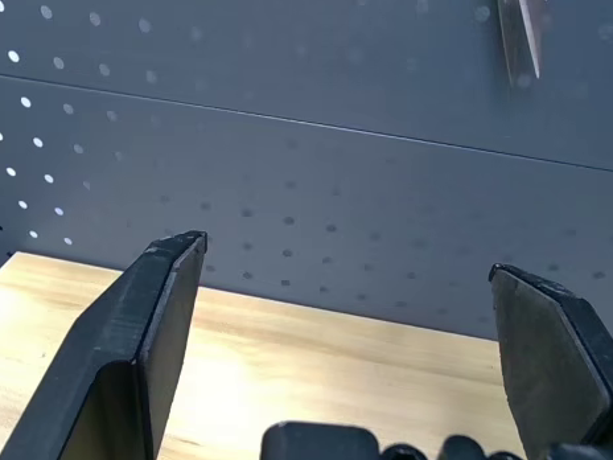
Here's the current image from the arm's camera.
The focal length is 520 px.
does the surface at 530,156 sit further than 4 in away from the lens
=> Yes
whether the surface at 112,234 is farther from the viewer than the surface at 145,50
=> Yes
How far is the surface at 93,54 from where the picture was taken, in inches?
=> 10.1 in
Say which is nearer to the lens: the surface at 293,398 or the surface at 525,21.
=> The surface at 525,21
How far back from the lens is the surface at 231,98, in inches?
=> 10.0 in
